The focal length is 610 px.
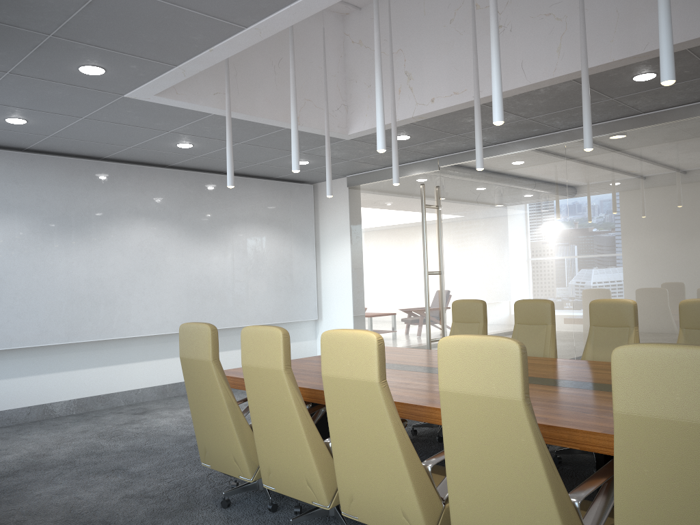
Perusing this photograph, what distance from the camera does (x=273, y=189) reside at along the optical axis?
10505 mm

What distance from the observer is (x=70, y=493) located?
498 cm

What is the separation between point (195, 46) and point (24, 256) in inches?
177

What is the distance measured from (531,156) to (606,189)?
1.13 metres

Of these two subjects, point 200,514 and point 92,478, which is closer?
point 200,514

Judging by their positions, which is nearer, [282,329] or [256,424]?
[282,329]

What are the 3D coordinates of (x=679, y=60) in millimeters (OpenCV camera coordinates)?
(2905, -1783, 5351)

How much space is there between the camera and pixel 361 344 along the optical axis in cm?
318

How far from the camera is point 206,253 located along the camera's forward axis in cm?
951

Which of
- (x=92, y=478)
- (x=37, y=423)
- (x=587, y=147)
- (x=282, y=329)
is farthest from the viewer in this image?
(x=37, y=423)

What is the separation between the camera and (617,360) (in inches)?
88.4

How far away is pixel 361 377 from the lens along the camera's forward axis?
10.4 feet

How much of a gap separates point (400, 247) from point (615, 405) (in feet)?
25.0

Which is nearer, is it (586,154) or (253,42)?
(253,42)

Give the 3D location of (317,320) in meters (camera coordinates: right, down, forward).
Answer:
(-0.61, 1.09, 11.31)

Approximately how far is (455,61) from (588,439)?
15.1 feet

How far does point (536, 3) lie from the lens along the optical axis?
5782mm

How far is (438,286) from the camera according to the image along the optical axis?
9292mm

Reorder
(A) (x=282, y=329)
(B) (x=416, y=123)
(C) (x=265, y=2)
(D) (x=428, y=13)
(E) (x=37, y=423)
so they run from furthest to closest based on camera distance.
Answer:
1. (E) (x=37, y=423)
2. (B) (x=416, y=123)
3. (D) (x=428, y=13)
4. (C) (x=265, y=2)
5. (A) (x=282, y=329)

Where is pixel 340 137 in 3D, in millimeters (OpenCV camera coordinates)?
(-117, -1592, 7695)

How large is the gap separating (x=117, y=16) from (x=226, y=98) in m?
1.92

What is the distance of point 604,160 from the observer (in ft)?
24.6

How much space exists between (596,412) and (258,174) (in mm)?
7807
